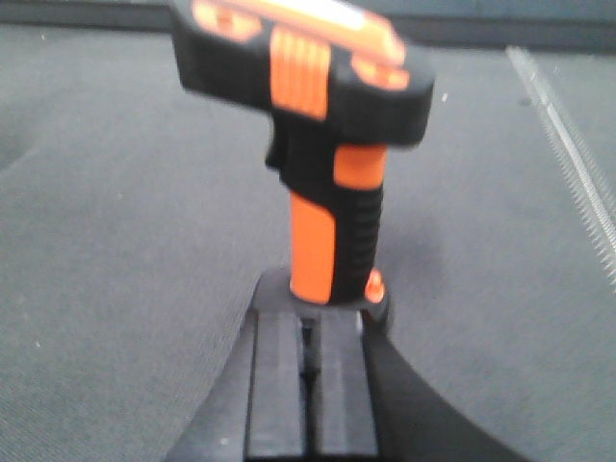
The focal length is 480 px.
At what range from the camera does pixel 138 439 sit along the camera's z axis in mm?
225

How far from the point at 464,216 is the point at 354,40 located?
230 mm

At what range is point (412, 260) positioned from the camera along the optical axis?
332 millimetres

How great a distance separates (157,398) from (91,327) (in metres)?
0.069

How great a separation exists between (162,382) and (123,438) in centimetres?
3.2

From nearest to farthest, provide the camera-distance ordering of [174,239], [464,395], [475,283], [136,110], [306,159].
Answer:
[306,159]
[464,395]
[475,283]
[174,239]
[136,110]

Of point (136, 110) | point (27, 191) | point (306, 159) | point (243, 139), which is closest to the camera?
point (306, 159)

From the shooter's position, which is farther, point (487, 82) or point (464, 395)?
point (487, 82)

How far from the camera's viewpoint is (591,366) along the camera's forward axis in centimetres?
26.1

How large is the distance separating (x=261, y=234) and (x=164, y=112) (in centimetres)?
26.1

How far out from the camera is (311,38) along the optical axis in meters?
0.177

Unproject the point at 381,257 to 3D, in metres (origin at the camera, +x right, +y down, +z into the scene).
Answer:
(0.053, 0.029, 0.336)

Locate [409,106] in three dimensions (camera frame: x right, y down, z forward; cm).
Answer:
(3.9, -4.2, 18.0)

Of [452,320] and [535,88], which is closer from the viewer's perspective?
[452,320]

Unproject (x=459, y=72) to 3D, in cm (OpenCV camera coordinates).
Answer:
(20.8, -19.6, 65.0)

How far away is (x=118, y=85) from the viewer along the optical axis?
23.94 inches

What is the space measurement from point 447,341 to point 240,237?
161 mm

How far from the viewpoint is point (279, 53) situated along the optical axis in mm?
171

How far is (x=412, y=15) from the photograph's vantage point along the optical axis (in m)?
0.718

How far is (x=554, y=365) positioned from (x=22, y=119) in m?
0.547

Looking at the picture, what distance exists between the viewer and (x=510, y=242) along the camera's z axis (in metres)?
0.348

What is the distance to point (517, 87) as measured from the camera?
0.607 m

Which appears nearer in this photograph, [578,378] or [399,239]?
[578,378]
